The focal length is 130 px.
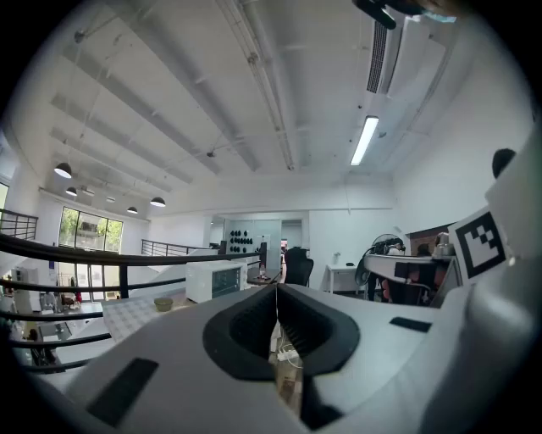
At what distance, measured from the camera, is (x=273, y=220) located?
5.404 m

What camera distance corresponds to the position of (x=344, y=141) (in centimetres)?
239.9

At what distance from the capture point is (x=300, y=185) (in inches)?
134.00

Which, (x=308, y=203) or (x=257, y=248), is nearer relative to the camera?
(x=308, y=203)

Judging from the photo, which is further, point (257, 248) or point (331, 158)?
point (257, 248)

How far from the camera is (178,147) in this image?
9.159ft

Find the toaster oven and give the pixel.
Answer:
(215, 279)

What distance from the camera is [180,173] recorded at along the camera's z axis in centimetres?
401.2

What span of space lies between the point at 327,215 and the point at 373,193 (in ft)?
4.701

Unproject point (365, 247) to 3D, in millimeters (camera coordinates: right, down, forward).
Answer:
(2279, 714, 2698)

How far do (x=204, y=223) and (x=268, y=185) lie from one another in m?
2.699

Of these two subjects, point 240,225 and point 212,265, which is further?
point 240,225

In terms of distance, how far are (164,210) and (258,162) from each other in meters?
4.903

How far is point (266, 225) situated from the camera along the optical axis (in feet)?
17.895

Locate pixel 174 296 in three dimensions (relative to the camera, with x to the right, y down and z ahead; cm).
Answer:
(-72.5, 57.5, 70.9)

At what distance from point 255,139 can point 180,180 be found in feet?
11.066

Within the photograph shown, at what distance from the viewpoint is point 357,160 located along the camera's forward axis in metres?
2.074

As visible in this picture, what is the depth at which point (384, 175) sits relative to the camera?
2831 mm
